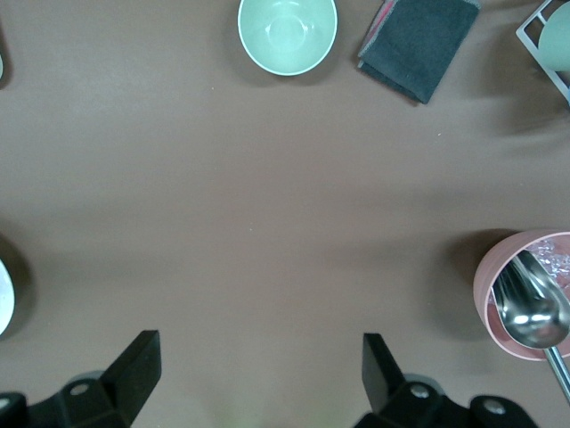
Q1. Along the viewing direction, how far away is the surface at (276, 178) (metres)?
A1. Somewhere near 0.513 metres.

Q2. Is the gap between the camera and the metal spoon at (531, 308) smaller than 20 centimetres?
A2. No

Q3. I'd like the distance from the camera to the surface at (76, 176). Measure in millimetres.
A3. 506 millimetres from the camera.

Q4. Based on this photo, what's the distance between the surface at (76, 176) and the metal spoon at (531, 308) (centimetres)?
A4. roughly 69.3 centimetres

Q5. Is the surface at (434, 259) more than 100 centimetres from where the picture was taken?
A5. No

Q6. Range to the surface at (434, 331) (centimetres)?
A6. Maybe 58.0 centimetres.

